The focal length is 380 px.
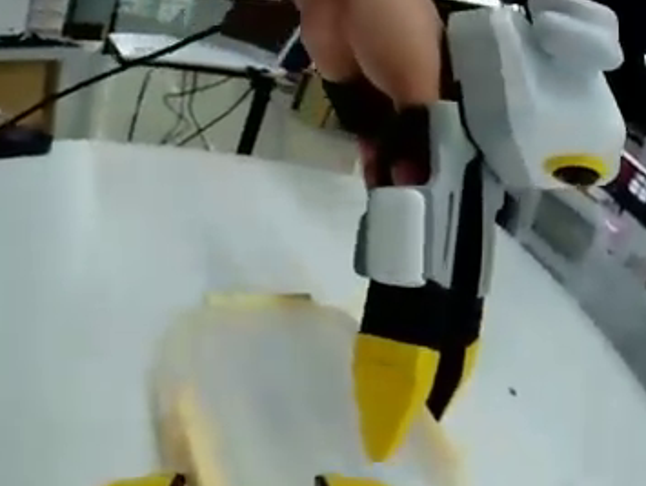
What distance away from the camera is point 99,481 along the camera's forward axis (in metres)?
0.136

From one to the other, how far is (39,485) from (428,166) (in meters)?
0.218

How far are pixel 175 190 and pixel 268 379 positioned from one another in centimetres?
27.7

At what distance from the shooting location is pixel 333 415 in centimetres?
23.7

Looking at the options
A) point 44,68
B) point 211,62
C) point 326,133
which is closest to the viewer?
point 211,62

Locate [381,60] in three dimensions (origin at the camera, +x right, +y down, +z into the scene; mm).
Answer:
(25, -70, 136)

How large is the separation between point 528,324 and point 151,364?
0.523 metres

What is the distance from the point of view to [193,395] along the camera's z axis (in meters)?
0.206

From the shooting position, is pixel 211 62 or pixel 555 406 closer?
pixel 555 406

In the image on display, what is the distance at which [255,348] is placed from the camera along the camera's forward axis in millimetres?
261

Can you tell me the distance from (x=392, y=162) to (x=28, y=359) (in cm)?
22.3

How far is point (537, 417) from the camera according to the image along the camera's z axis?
33.1 cm

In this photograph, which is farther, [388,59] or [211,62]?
[211,62]

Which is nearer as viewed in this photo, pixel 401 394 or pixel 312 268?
pixel 401 394

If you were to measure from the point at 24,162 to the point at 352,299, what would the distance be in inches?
16.55

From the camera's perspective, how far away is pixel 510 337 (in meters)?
0.453

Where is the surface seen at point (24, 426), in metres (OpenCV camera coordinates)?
(-0.152, 0.092, 0.137)

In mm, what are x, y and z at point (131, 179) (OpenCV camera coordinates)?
(-221, -83, 414)

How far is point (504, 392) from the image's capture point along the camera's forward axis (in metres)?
0.344

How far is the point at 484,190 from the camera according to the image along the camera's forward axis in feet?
0.550

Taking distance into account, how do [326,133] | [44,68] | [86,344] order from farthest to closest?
[326,133]
[44,68]
[86,344]

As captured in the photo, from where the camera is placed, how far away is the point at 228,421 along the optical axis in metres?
0.201

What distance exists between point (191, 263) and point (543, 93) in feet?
0.944
